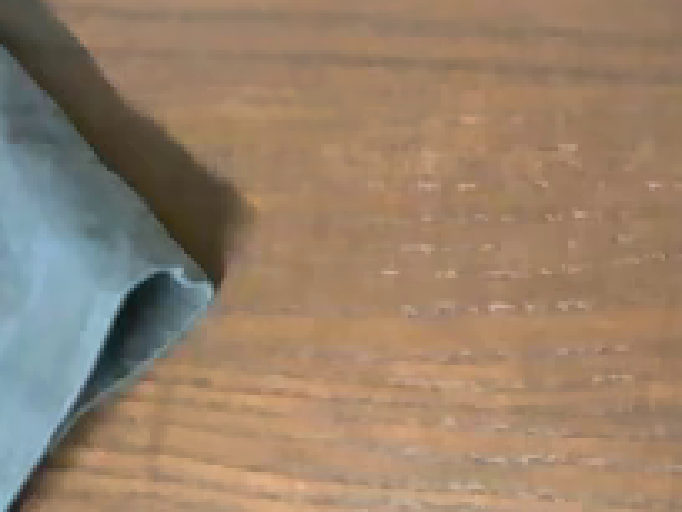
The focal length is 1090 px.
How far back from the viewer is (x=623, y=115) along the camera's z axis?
10.43 inches

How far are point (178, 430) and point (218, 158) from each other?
73 millimetres

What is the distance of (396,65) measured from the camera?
28.9 centimetres

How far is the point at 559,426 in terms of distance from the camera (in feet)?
0.84

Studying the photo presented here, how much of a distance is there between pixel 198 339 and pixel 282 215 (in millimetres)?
39

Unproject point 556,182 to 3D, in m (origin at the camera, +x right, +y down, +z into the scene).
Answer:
(0.054, -0.018, 0.267)

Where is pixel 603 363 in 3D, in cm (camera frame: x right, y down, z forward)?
(6.3, 2.6, 25.4)

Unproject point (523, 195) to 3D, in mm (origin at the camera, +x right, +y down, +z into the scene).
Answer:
(46, -15, 270)

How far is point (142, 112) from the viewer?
31.3cm

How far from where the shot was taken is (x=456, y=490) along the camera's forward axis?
261 millimetres

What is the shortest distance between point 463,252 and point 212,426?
0.08 m

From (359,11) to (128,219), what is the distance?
8.3cm

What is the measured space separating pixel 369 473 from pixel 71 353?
0.08 metres

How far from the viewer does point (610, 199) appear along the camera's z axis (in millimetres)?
262

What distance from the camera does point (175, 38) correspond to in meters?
0.31

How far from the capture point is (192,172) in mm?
303

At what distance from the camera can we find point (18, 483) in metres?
0.29

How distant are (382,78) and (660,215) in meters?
0.08
